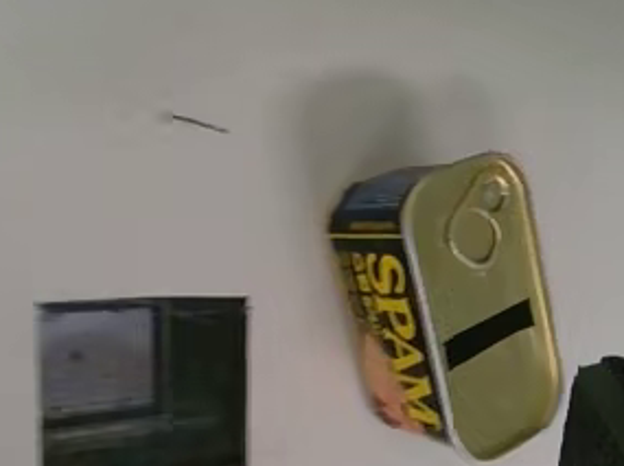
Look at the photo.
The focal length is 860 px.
Query: How wide is the tin near (x=436, y=252) where the fingers would close on it, in cm?
Result: approximately 6.5 cm
Query: How long does the tin near (x=436, y=252) measure from end to end, in cm?
Result: approximately 9.7 cm
